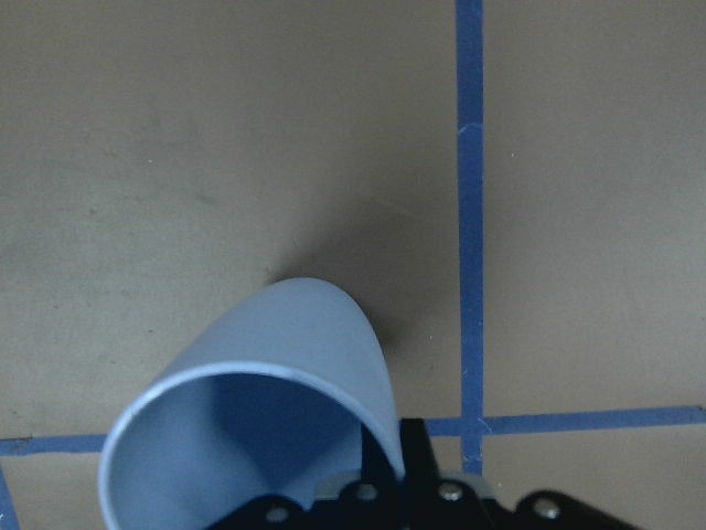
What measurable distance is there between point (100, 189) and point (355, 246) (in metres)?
0.108

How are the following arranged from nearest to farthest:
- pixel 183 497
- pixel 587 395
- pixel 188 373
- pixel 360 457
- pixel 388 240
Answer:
1. pixel 188 373
2. pixel 183 497
3. pixel 360 457
4. pixel 388 240
5. pixel 587 395

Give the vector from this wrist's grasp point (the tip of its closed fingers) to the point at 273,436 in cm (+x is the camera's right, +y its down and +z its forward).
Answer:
(-4.4, 1.0, 4.1)

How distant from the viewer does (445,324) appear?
0.739 feet

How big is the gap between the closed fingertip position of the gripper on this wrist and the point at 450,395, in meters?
0.082

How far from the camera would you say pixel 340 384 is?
125mm

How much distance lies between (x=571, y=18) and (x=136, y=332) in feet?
0.721

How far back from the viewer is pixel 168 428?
6.34 inches

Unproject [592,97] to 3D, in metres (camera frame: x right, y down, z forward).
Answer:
(0.092, -0.064, 0.197)

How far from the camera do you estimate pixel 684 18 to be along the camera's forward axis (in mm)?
188

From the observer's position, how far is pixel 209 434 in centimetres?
18.0

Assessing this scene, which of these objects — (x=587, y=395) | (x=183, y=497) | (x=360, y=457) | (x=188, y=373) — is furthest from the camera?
(x=587, y=395)

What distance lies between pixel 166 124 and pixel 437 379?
158mm

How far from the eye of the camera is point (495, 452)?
245 mm

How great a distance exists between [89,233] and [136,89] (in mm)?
64

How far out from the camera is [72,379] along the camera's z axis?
0.237 metres

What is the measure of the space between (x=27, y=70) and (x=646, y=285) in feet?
0.875

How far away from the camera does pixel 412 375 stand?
0.764 ft

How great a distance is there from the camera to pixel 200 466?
6.64 inches

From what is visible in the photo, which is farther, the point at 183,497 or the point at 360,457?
the point at 360,457

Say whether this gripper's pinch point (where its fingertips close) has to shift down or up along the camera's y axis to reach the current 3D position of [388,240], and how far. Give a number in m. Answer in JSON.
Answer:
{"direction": "up", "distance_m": 0.068}

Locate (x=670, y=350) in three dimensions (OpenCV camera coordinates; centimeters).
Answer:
(14.0, 3.8, 22.8)

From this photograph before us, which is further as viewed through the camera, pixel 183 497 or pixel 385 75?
pixel 385 75

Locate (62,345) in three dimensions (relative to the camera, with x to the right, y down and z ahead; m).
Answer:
(-0.133, 0.036, 0.232)

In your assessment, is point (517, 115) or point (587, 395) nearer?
point (517, 115)

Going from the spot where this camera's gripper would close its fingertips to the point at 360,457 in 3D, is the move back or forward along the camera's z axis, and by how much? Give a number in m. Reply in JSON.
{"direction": "forward", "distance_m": 0.028}

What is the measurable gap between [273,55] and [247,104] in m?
0.021
